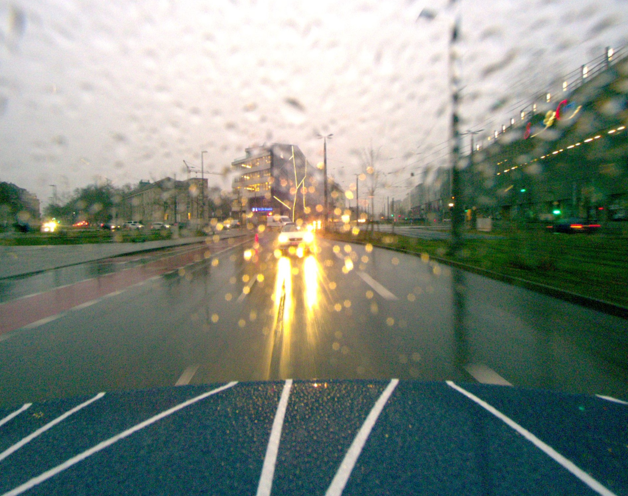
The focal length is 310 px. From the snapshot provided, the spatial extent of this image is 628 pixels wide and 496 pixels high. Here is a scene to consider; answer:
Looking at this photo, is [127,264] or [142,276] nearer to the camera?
[142,276]

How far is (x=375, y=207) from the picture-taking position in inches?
780

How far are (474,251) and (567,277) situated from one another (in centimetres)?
736

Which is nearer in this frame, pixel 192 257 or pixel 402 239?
pixel 192 257

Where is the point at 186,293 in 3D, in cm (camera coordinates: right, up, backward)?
(-313, -108, -750)

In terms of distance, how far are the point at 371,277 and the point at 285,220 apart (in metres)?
43.2

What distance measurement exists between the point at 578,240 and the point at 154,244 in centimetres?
2765

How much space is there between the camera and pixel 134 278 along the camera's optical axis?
31.5 feet

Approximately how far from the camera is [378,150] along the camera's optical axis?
19411 mm

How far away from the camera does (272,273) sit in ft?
32.8

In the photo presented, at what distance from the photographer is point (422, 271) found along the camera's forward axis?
9713mm

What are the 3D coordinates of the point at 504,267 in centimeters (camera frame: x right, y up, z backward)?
(562, -54, -989)

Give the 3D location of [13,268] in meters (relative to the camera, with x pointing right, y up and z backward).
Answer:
(-11.83, -0.79, -11.51)

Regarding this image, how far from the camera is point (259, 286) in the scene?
8.23m

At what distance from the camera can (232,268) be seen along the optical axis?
1115cm

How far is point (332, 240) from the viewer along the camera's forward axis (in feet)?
76.0

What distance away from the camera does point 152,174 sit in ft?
88.5

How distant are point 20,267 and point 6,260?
2.44m

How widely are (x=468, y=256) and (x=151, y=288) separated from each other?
1126cm

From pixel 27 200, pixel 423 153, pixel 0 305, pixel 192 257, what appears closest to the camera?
pixel 0 305

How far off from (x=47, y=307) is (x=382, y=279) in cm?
784

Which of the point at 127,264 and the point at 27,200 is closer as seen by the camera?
the point at 127,264

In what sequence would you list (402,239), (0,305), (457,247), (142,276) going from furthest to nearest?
(402,239) > (457,247) > (142,276) > (0,305)
